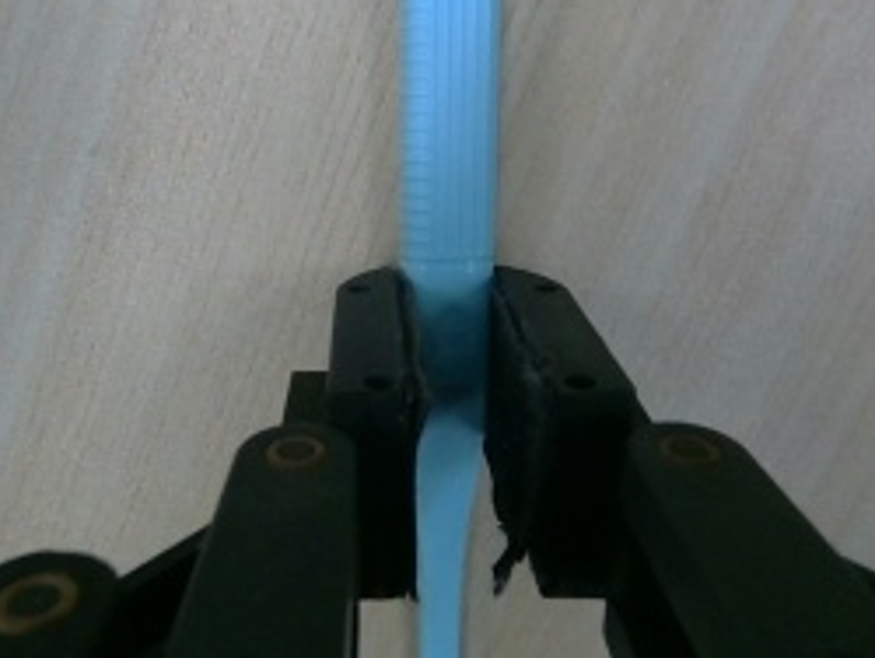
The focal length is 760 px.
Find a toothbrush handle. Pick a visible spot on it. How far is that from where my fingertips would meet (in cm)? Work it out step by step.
Where the fingertips would meet: pixel (449, 327), depth ≈ 11.4 cm
Toothbrush handle: pixel (449, 173), depth ≈ 8.7 cm
Forward = object depth - fingertip depth = 8.7 - 11.4 = -2.7 cm
Right of the fingertips ≈ -0.2 cm
Down from the fingertips ≈ -1.9 cm
Straight-line distance = √(forward² + right² + down²) = √((-2.7)² + (-0.2)² + (-1.9)²) = 3.3 cm
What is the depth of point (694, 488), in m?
0.062
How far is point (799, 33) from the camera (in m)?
0.101
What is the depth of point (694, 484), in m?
0.062
